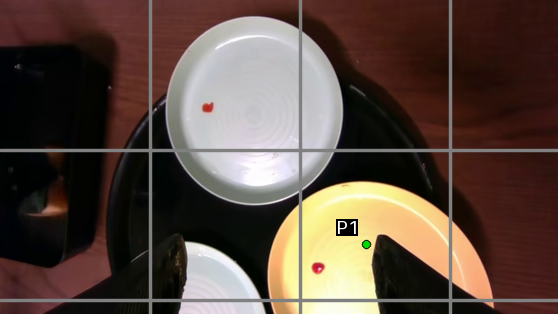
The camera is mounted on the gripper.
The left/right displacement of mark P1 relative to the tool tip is 8.6 centimetres to the right.
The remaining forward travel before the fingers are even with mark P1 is 14.0 centimetres.
